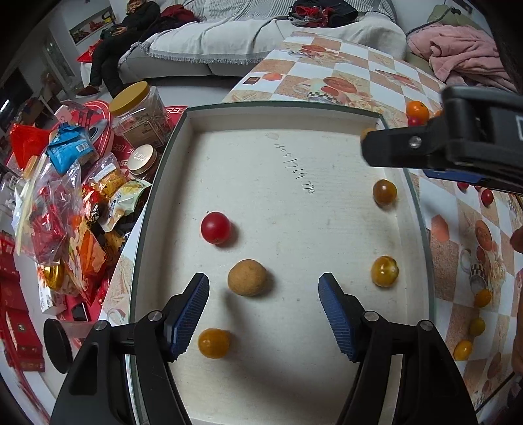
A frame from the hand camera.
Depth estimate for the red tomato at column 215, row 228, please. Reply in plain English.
It's 0.136 metres away.
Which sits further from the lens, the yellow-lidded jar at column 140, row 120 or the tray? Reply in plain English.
The yellow-lidded jar is deeper.
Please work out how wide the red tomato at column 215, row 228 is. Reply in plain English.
Something like 0.021 metres.
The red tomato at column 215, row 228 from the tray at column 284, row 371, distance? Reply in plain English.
Around 0.114 metres.
